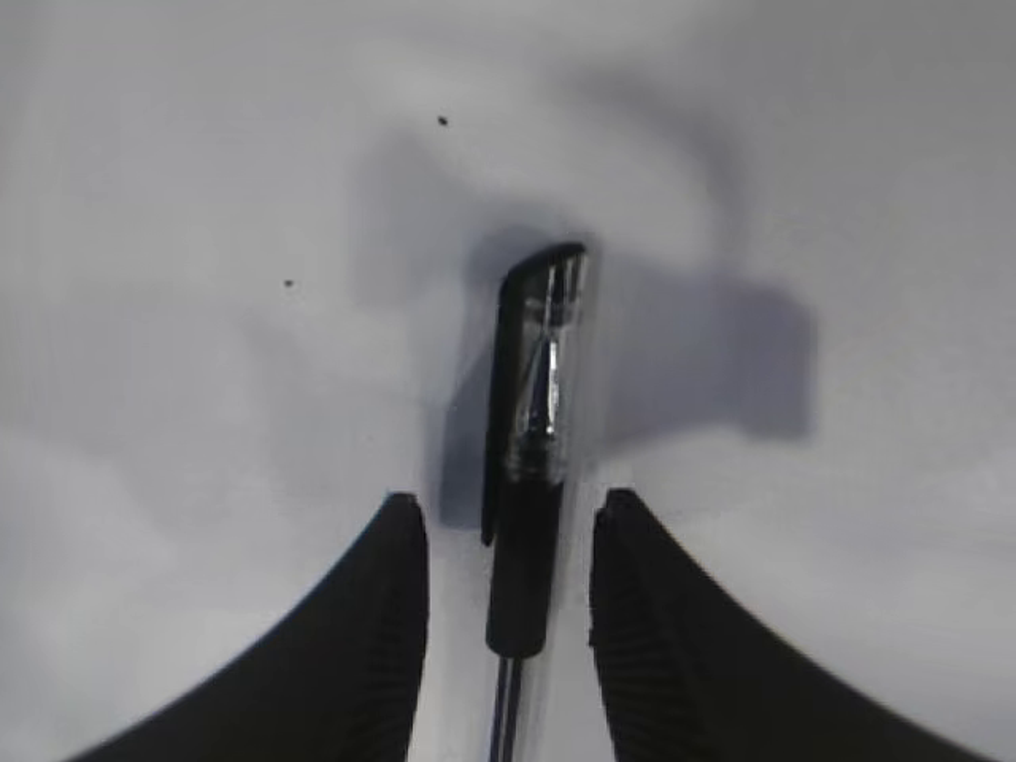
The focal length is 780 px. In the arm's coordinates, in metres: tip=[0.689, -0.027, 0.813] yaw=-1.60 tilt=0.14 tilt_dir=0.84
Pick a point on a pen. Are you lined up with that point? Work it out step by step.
Pen: at (534, 429)
Spot straight below the gripper: (505, 501)
Error right in the picture ~ 0.005 m
Error up in the picture ~ 0.011 m
Picture right, in the arm's axes = (cos(yaw), sin(yaw)) = (cos(-1.60), sin(-1.60)) = (-0.029, -1.000)
Picture up, in the arm's axes = (-sin(yaw), cos(yaw)) = (1.000, -0.029)
Move = error right * picture right + error up * picture up = 0.005 * (-0.029, -1.000) + 0.011 * (1.000, -0.029) = (0.011, -0.005) m
Target = tip + move = (0.689, -0.027) + (0.011, -0.005) = (0.700, -0.032) m
Distance to move = sqrt(0.011**2 + (-0.005)**2) = 0.012 m
Lined up (within 0.02 m)? 0.012 < 0.02, so yes
